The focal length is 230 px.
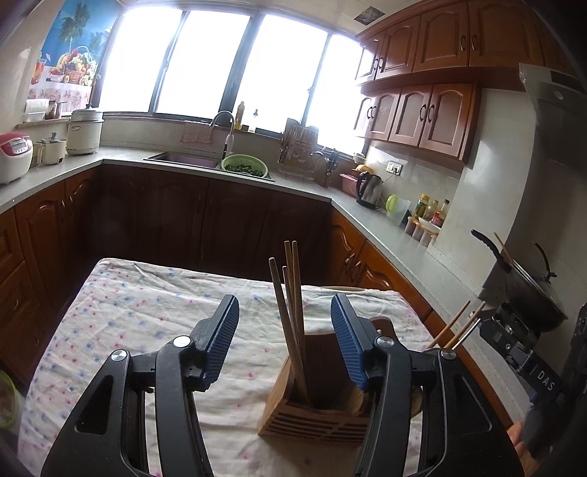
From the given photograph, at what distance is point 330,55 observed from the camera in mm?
1507

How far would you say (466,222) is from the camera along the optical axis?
713mm

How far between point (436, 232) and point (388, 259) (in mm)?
381

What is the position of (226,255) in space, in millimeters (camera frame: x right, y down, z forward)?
(-348, 91, 1381)

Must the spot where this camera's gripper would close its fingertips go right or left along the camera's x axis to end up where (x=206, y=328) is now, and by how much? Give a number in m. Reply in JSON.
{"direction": "left", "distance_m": 0.032}

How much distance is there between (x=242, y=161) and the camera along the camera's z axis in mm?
1444

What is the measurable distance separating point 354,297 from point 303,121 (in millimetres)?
1692

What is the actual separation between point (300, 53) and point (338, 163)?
3.547 feet

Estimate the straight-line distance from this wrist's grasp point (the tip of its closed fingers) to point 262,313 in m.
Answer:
0.293

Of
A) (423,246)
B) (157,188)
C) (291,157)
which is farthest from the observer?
(291,157)

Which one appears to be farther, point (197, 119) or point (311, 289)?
point (197, 119)

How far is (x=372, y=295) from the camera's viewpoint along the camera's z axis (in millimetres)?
549

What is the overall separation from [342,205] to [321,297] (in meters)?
0.822

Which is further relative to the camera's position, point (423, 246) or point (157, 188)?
point (157, 188)

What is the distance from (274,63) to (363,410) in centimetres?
214.0

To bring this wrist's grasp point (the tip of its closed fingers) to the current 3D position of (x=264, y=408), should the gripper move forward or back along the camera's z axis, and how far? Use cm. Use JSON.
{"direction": "forward", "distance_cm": 10.7}

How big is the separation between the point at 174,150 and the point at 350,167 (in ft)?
4.667

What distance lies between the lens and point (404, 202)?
1.187 metres

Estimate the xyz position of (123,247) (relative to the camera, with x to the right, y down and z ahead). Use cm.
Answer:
(-104.0, 4.6, 122.4)

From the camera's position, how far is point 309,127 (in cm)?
154.0

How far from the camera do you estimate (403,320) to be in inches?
19.09

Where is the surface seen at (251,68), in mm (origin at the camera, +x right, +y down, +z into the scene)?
(-263, -1445, 1490)

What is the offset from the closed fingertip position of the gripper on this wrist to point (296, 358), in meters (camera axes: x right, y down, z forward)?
(0.012, 0.062, 0.039)

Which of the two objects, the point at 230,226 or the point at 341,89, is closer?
the point at 230,226

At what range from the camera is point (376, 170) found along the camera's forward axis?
1.767 m

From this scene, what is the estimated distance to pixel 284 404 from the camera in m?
0.154

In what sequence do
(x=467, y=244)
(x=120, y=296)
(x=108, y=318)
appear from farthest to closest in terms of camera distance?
(x=467, y=244), (x=120, y=296), (x=108, y=318)
